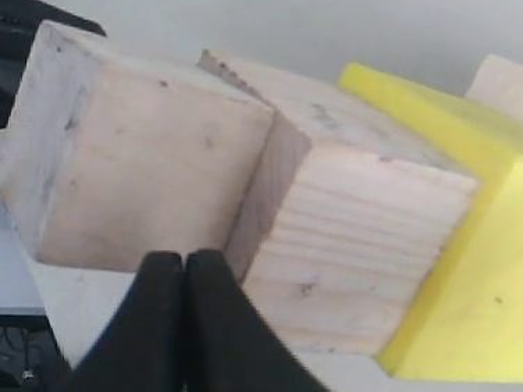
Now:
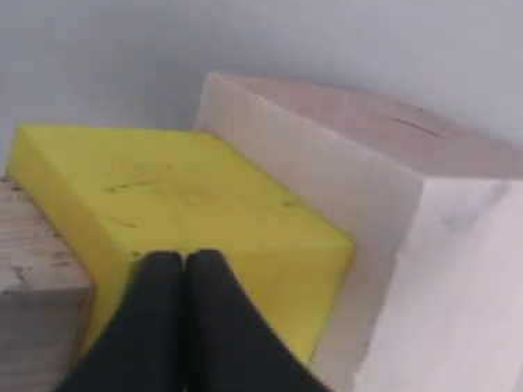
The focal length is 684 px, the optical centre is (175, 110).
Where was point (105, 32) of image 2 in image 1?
[294, 25]
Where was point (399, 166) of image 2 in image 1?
out of view
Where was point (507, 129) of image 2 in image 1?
out of view
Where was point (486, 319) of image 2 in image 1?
out of view
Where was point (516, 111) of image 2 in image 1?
out of view
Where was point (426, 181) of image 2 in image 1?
out of view
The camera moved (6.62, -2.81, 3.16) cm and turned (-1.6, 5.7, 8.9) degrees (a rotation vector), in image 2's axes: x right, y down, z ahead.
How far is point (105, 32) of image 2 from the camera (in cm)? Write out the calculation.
Same point in image 1: (294, 25)
Lens distortion: small
Corrected for the turn = (294, 25) rotated by (1.6, -5.7, -8.9) degrees = (210, -5)
Parallax in x = 210 − 105 = 105 px
Pixels from centre = 210 − 175 = 35 px
Depth = (focal length × move right − pixels from centre × move ahead) / parallax = (684 × 6.62 − 35 × 3.16) / 105 = (4528.08 − 110.6) / 105 = 4417.48 / 105 = 42.1 cm
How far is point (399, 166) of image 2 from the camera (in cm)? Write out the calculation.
Same point in image 1: out of view, so can't triangulate
Depth ≈ 15.1 cm
